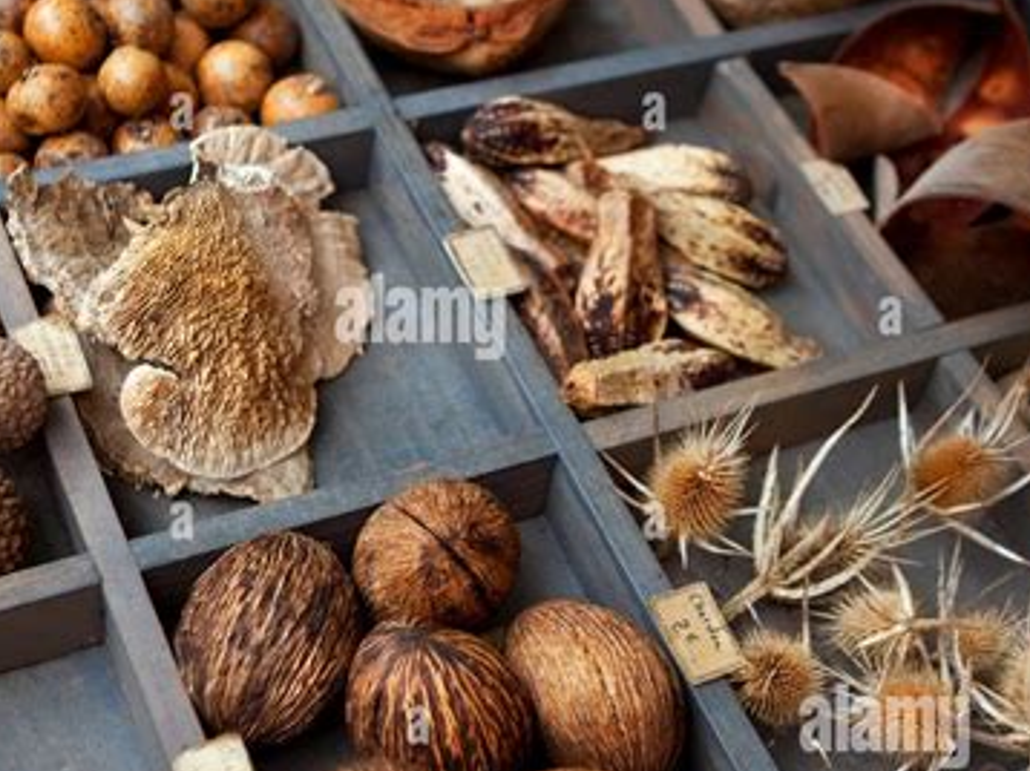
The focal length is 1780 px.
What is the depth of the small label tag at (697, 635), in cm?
55.0
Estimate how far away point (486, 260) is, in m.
0.644
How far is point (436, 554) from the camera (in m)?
0.551
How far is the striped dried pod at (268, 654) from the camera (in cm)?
52.9
